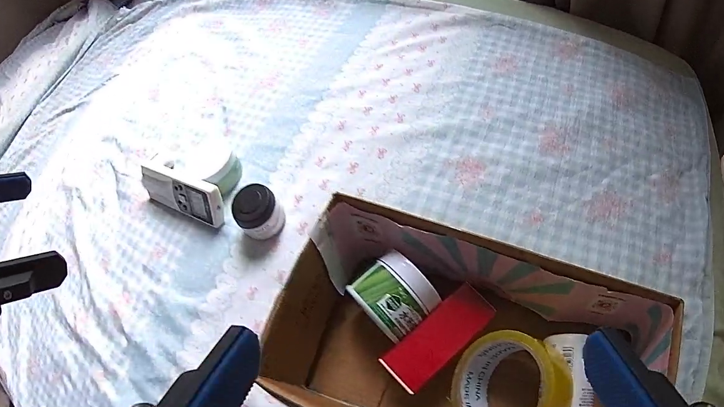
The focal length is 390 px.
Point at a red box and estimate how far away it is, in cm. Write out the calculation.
Position in the image: (437, 334)
Edge pixels: (394, 378), (483, 297)
Span in pixels = √((483 − 394)² + (378 − 297)²) = 120 px
Physical span ≈ 10.5 cm
Depth = focal length × physical span ÷ span in pixels = 390 × 10.5 ÷ 120 = 34.1 cm
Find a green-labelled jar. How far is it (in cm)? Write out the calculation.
Position in the image: (397, 291)
Edge pixels: (369, 266), (420, 322)
Span in pixels = √((420 − 369)² + (322 − 266)²) = 76 px
Physical span ≈ 6.4 cm
Depth = focal length × physical span ÷ span in pixels = 390 × 6.4 ÷ 76 = 32.8 cm
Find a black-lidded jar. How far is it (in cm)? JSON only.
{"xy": [259, 212], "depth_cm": 39.1}
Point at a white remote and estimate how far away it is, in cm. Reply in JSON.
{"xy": [184, 194], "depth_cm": 42.1}
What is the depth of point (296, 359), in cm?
31.4
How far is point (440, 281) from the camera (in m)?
0.381
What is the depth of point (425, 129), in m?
0.480
